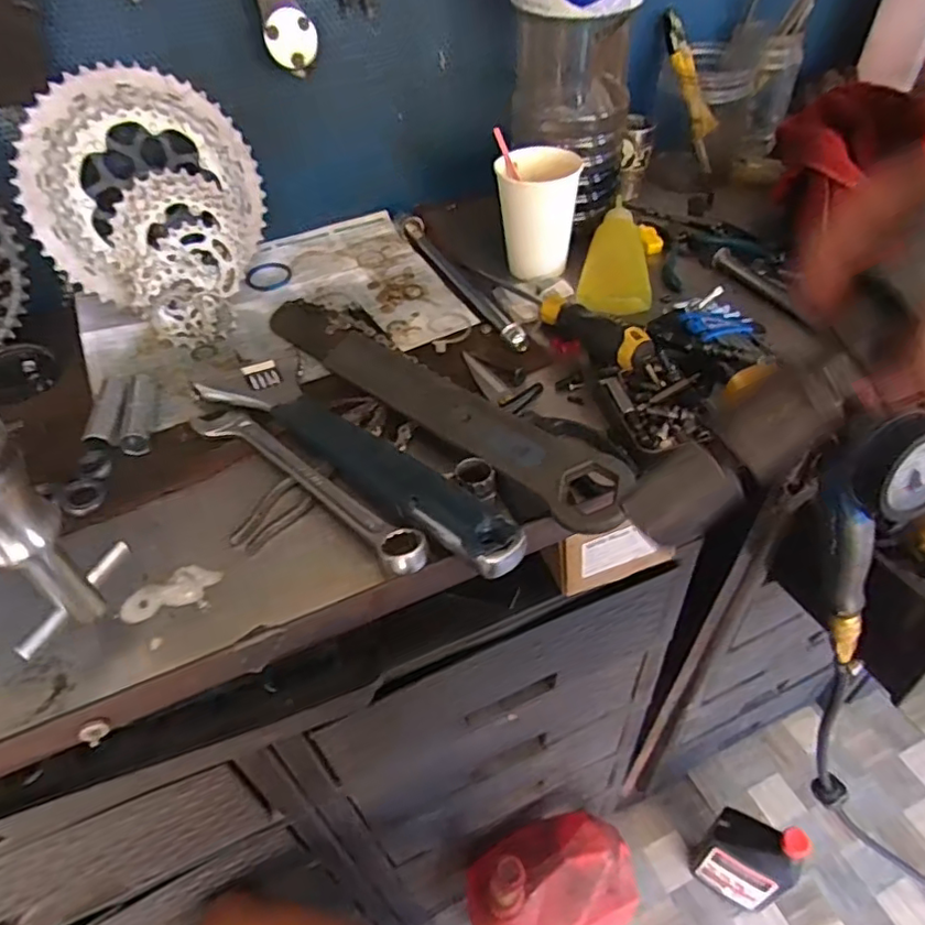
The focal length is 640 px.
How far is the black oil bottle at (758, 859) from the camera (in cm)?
89.4
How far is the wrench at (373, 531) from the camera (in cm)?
39.6
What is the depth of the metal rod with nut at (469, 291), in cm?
55.9
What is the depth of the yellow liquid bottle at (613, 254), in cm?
55.7
